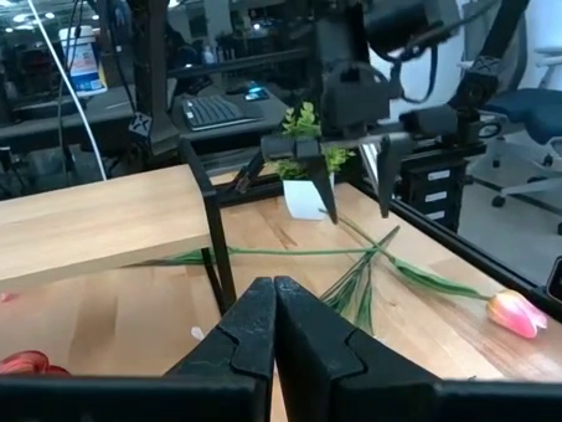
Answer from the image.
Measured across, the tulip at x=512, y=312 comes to 1.3 inches.
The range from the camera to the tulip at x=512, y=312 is 14.3 inches.
